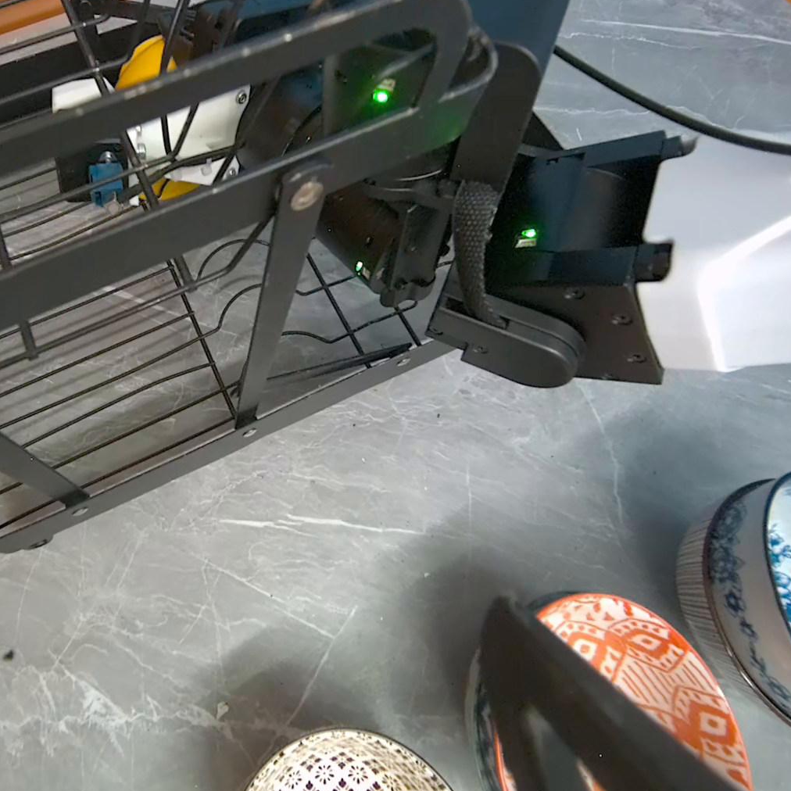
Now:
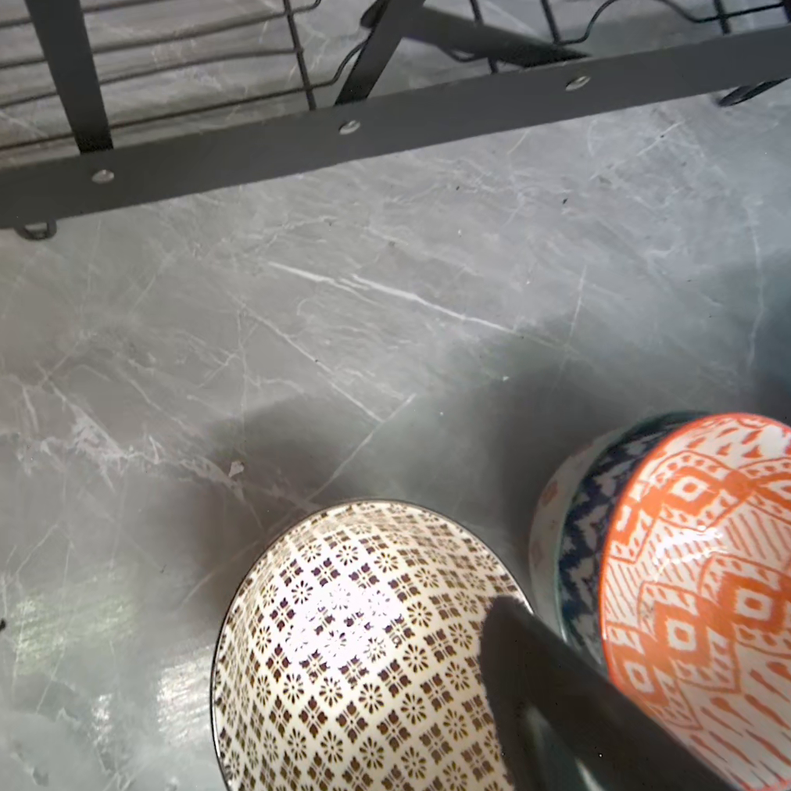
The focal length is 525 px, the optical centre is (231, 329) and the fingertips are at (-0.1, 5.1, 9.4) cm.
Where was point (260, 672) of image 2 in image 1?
out of view
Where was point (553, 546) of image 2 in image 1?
[474, 735]
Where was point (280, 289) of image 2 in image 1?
[232, 541]
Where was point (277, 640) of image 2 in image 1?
out of view
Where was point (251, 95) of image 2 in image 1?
[184, 401]
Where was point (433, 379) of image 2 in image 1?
[368, 589]
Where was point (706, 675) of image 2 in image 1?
out of view
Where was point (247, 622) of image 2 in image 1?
out of view
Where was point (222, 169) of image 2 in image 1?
[167, 476]
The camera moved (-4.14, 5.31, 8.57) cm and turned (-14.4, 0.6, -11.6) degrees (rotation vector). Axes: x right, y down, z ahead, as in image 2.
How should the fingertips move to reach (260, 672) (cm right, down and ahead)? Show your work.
Same point in image 1: out of view, so can't triangulate
Estimated depth ≈ 21.3 cm
Right of the camera ≈ 1.2 cm
Down from the camera ≈ 13.0 cm
Offset = (right, down, depth) - fingertips = (1.2, 13.0, 21.3) - (-0.1, 5.1, 9.4) = (1.3, 7.9, 11.9) cm
Between the fingers? no
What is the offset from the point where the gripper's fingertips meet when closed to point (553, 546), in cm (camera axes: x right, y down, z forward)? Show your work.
Same point in image 1: (474, 735)
Lens distortion: small
Corrected for the turn = (474, 735) rotated by (14.4, -0.6, 11.6) degrees = (371, 587)
Disparity in x = 371 - 553 = -182 px
Pixels from centre = 371 - 231 = 140 px
Depth = (focal length × move right - pixels from centre × move ahead) / disparity = (525 × (-4.14) - 140 × 8.57) / (-182) = (-2173.5 - 1199.8) / (-182) = -3373.3 / (-182) = 18.5 cm
Right of the camera ≈ 11.4 cm
Down from the camera ≈ 7.2 cm
Offset = (right, down, depth) - fingertips = (11.4, 7.2, 18.5) - (-0.1, 5.1, 9.4) = (11.5, 2.1, 9.1) cm
Between the fingers? no
